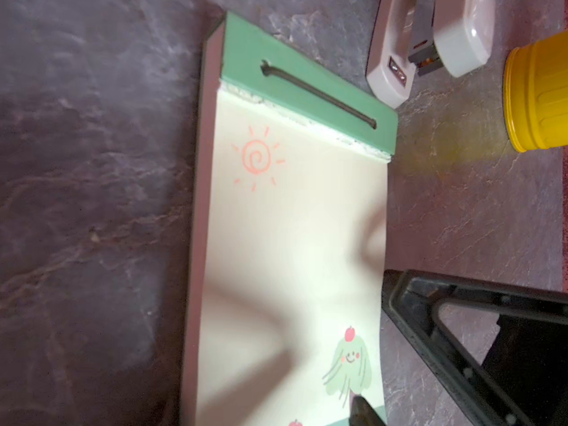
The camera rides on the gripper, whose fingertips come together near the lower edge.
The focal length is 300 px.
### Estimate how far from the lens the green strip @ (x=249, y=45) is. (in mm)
93

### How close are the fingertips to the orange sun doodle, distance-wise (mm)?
78

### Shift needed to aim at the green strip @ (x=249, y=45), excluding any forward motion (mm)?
left by 4, then up by 96

